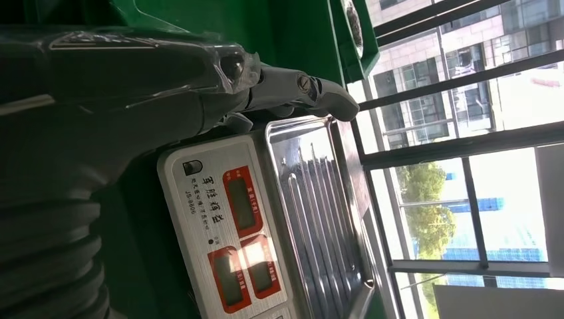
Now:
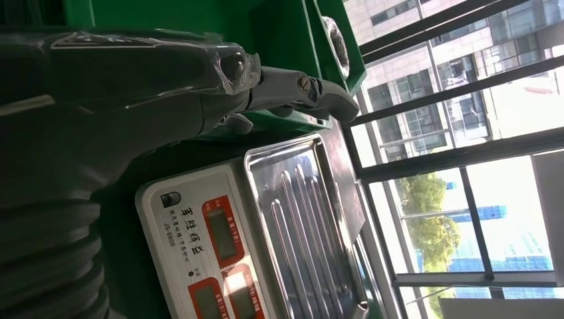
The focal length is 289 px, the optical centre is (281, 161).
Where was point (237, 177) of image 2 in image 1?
[257, 148]
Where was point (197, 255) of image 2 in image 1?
[217, 224]
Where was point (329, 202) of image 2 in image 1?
[341, 182]
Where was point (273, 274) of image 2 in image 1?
[289, 246]
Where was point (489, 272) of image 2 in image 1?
[484, 261]
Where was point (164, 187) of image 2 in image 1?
[186, 155]
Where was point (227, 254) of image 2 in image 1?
[246, 224]
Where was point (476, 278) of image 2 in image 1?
[471, 266]
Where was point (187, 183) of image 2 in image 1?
[208, 151]
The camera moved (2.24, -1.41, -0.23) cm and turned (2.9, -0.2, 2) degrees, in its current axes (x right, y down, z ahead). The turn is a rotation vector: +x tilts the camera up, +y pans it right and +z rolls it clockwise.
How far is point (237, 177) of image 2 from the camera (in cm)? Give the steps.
In image 1: (257, 148)
Lens distortion: small
Corrected for the turn = (257, 148) rotated by (-2.9, 0.2, -2) degrees = (258, 163)
Shift in x = 258 - 237 = 21 px
Pixels from centre = 258 - 281 = -23 px
Depth = (focal length × move right - pixels from centre × move ahead) / shift = (289 × 2.24 - (-23) × (-0.23)) / 21 = (647.36 - 5.29) / 21 = 642.07 / 21 = 30.6 cm
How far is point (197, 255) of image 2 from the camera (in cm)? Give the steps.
In image 1: (217, 224)
Lens distortion: small
Corrected for the turn = (217, 224) rotated by (-2.9, 0.2, -2) degrees = (220, 242)
Shift in x = 220 - 197 = 23 px
Pixels from centre = 220 - 281 = -61 px
Depth = (focal length × move right - pixels from centre × move ahead) / shift = (289 × 2.24 - (-61) × (-0.23)) / 23 = (647.36 - 14.03) / 23 = 633.33 / 23 = 27.5 cm
